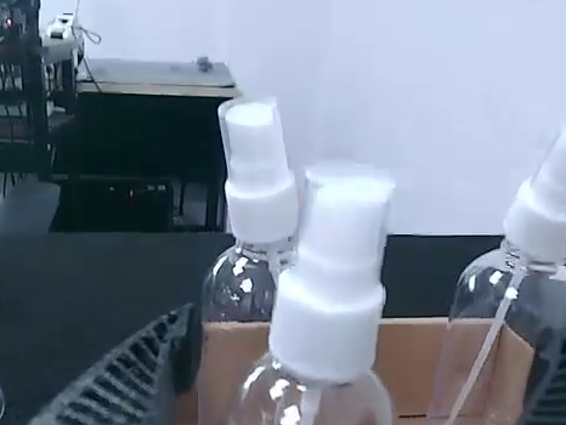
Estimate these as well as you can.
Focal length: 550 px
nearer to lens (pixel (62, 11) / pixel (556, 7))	Pixel (556, 7)
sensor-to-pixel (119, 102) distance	169.0 cm
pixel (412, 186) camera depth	93.3 cm
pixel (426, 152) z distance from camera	88.1 cm
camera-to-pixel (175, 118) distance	172.1 cm
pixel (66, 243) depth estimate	36.6 cm
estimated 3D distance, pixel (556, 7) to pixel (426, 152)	31.0 cm
